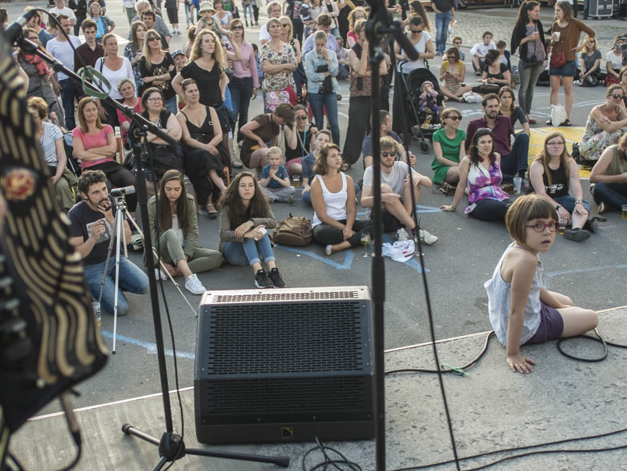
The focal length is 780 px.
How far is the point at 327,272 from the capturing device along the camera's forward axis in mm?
7106

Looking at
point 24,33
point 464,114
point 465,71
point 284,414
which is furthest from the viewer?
point 465,71

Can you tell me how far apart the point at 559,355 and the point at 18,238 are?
3.92 m

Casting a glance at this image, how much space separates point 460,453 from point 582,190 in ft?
18.1

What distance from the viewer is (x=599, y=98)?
14062 mm

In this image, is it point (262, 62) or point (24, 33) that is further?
point (262, 62)

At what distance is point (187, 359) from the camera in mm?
5350

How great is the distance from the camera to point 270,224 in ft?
23.8

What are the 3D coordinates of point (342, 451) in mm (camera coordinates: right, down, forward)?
(141, 1045, 3786)

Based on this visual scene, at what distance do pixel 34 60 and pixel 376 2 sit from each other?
826 centimetres

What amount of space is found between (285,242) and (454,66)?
723 centimetres

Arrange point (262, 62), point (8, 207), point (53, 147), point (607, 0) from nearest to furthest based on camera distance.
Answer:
point (8, 207)
point (53, 147)
point (262, 62)
point (607, 0)

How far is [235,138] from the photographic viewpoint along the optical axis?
11765 millimetres

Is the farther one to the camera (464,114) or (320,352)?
(464,114)

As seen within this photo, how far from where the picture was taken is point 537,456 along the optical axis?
12.3 ft

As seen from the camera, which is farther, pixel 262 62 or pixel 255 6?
pixel 255 6

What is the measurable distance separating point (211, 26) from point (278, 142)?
472 cm

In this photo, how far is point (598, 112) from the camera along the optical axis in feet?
32.5

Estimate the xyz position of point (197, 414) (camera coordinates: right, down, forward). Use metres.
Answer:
(-0.57, 0.87, 3.79)

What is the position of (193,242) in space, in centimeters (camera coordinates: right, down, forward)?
(-109, 7, 702)

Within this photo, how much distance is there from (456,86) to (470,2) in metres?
16.4

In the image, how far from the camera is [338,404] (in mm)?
3801

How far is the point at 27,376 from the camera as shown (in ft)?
4.68
